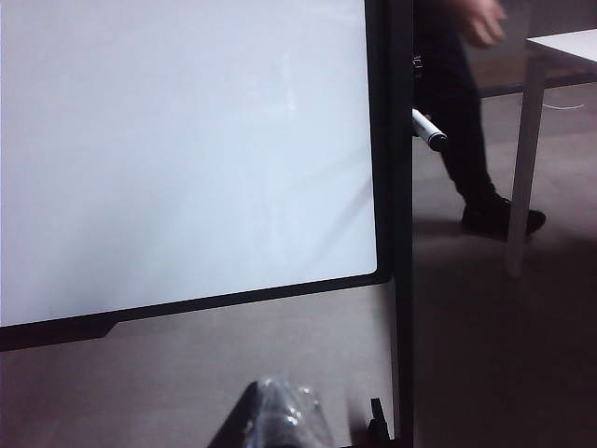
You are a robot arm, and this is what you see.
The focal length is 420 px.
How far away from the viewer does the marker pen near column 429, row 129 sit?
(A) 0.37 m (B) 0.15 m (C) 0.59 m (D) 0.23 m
A
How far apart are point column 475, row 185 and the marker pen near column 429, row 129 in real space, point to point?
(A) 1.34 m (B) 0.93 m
A
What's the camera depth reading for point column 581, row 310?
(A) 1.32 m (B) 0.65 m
A
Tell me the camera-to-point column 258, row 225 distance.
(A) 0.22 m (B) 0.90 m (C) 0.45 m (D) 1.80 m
C
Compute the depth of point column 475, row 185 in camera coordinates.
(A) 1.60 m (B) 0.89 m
A
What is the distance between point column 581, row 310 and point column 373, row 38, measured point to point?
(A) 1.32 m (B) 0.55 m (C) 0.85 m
A
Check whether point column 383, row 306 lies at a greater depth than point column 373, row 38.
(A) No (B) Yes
B
